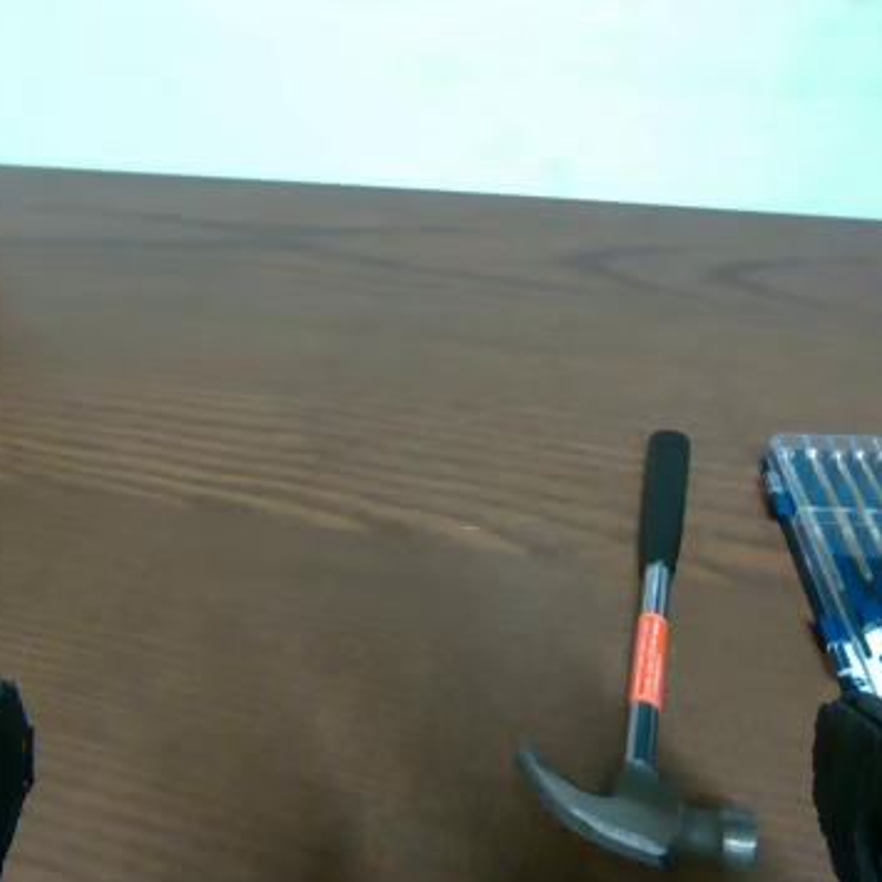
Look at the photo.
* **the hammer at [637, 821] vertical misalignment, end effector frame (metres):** 0.109 down
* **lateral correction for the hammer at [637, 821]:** right
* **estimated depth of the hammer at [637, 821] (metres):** 0.211
